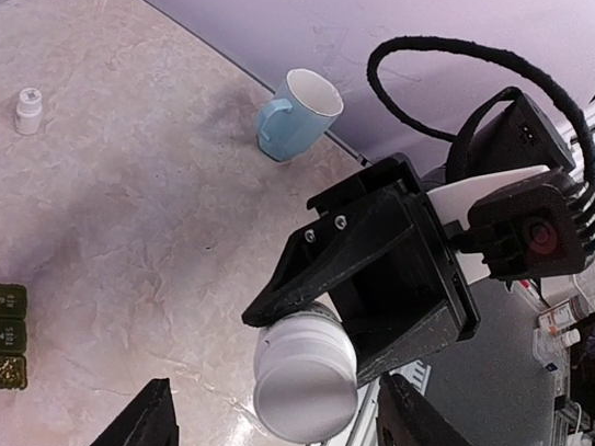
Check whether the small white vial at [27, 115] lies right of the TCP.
No

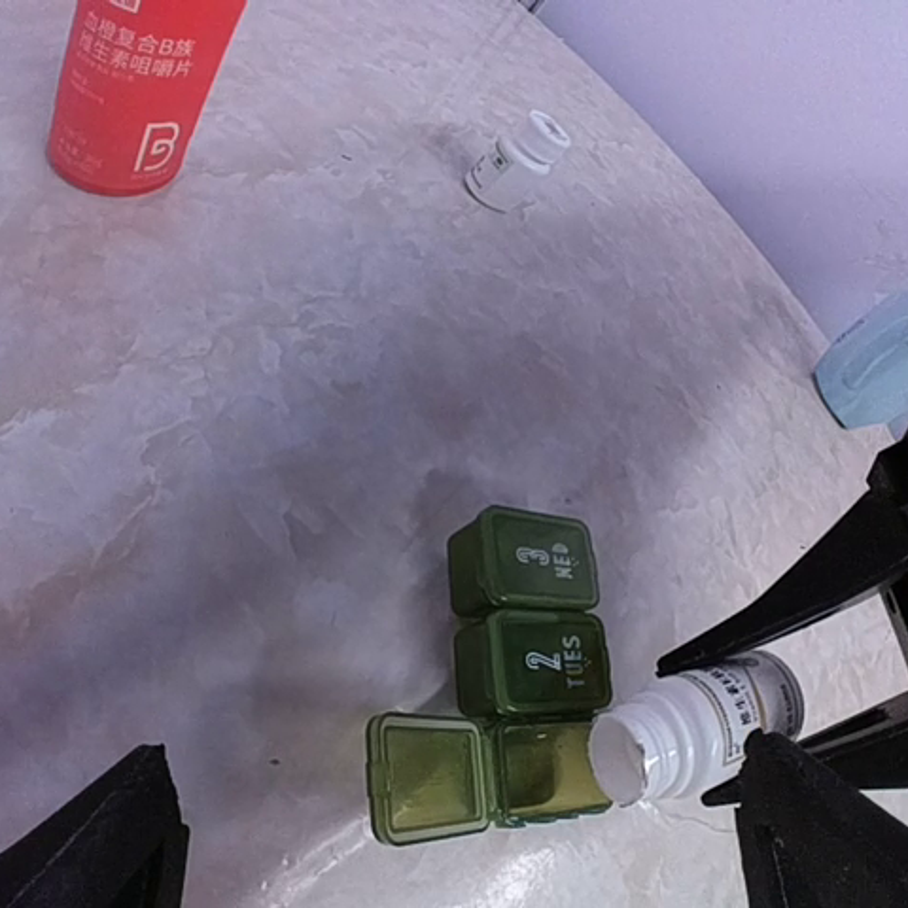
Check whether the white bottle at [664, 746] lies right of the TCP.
Yes

